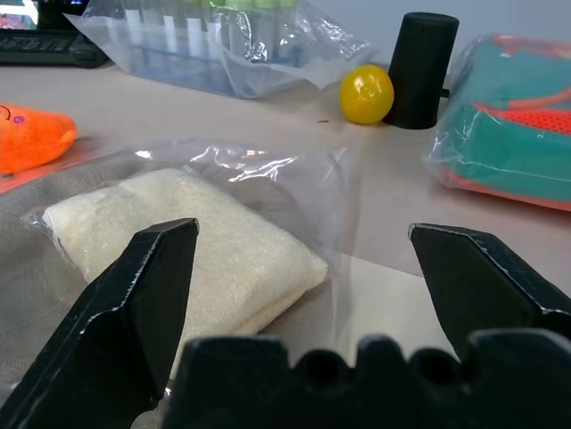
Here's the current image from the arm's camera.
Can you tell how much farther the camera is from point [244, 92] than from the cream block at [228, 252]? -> About 26.1 centimeters.
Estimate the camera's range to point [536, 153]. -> About 24.8 centimeters.
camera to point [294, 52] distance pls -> About 43.5 centimeters.
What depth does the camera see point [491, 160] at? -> About 26.0 centimeters.
